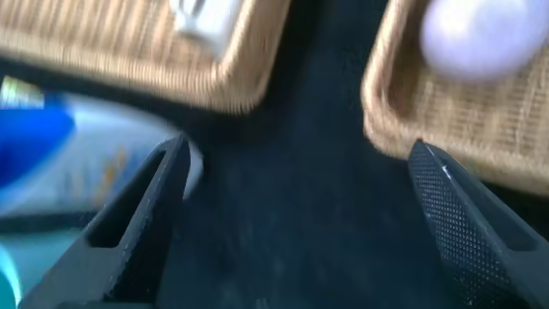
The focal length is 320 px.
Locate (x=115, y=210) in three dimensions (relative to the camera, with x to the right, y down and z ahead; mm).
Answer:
(-45, 16, 90)

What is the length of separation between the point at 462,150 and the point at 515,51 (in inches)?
2.63

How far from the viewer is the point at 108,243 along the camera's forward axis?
8.4 centimetres

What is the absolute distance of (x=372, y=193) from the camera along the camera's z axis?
22.9 cm

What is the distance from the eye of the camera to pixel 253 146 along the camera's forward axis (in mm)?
260

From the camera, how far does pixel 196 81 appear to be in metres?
0.23

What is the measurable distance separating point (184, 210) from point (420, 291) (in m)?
0.19

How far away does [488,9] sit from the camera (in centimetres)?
17.5

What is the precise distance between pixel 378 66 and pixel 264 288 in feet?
0.58

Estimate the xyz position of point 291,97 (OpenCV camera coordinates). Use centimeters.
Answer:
(1.4, -4.5, 25.7)

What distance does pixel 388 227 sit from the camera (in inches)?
8.80

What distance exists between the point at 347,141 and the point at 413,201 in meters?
0.06

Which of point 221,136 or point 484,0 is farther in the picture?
point 221,136

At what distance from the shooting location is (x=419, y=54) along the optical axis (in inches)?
9.19

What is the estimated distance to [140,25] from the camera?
304mm

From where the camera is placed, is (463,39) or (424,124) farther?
(424,124)

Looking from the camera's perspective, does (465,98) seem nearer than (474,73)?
No

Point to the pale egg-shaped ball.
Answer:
(484, 28)
